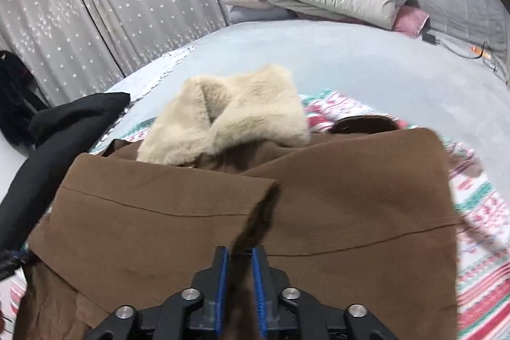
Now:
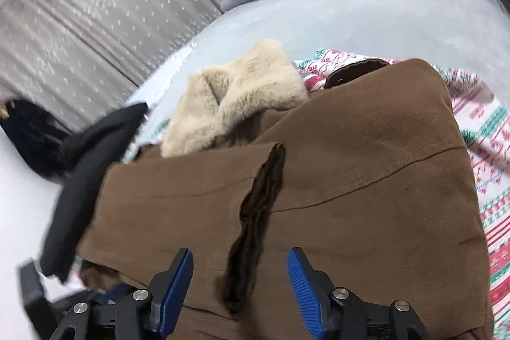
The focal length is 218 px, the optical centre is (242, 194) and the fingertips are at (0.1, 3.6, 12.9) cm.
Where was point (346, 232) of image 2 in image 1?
[332, 289]
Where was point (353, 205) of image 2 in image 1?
[344, 263]
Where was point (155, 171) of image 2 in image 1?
[127, 175]
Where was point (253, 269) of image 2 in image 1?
[232, 312]
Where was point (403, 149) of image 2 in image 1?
[403, 218]
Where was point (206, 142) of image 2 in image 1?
[189, 157]
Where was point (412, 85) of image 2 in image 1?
[421, 156]
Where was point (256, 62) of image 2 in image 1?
[264, 86]
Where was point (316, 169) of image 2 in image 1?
[311, 219]
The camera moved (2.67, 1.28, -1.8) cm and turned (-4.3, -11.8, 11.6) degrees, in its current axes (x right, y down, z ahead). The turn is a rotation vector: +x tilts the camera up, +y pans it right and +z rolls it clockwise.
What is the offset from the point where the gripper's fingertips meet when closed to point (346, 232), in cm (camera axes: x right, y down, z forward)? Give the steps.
Same point in image 1: (332, 289)
Lens distortion: too large to triangulate
Estimated depth ≈ 13.5 cm
Right of the camera ≈ 7.1 cm
Down from the camera ≈ 2.6 cm
Offset = (right, down, depth) - fingertips = (7.1, 2.6, 13.5) - (0.1, 3.6, 12.9) = (7.0, -1.0, 0.6) cm
Between the fingers? no
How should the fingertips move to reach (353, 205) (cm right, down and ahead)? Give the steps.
Same point in image 1: (344, 263)
Lens distortion: significant, but it mostly cancels in the depth
Corrected for the turn = (344, 263) rotated by (4.3, 11.8, -11.6) degrees = (415, 224)
Disparity in x = 415 - 353 = 62 px
Pixels from centre = 415 - 242 = 173 px
Depth = (focal length * move right - pixels from centre * move ahead) / disparity = (218 * 2.67 - 173 * (-1.8)) / 62 = (582.06 - (-311.4)) / 62 = 893.46 / 62 = 14.4 cm
Right of the camera ≈ 8.1 cm
Down from the camera ≈ 0.8 cm
Offset = (right, down, depth) - fingertips = (8.1, 0.8, 14.4) - (0.1, 3.6, 12.9) = (8.0, -2.8, 1.5) cm
Between the fingers? no
